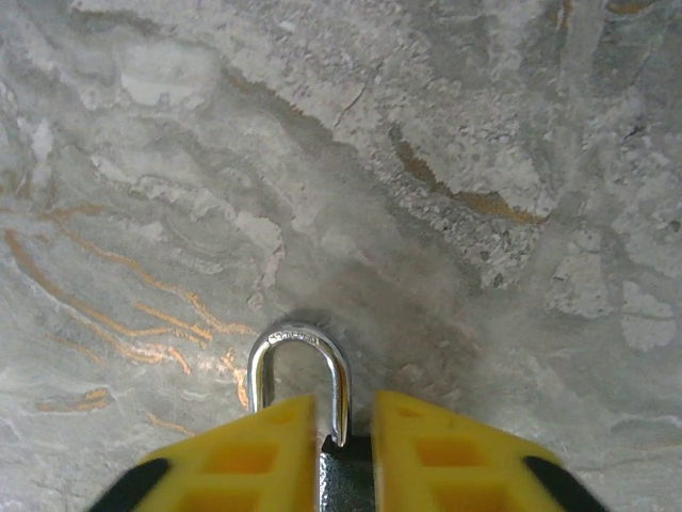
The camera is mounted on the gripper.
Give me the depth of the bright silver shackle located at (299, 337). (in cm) Around 10.2 centimetres.
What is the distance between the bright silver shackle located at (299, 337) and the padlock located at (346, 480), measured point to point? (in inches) 1.5 inches or so.
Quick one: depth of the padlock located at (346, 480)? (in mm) I'd estimate 104 millimetres.
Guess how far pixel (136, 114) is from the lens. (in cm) I'd say 10.0 centimetres.
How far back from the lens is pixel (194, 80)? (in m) Approximately 0.097 metres.
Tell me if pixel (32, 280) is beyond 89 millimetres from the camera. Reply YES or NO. YES
